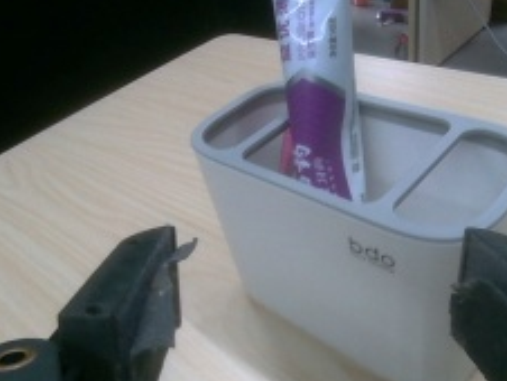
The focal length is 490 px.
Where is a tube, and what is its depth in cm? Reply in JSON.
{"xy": [315, 81], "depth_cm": 22.2}
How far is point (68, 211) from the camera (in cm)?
40.9
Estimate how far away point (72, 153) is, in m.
0.483
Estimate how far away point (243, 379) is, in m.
0.265
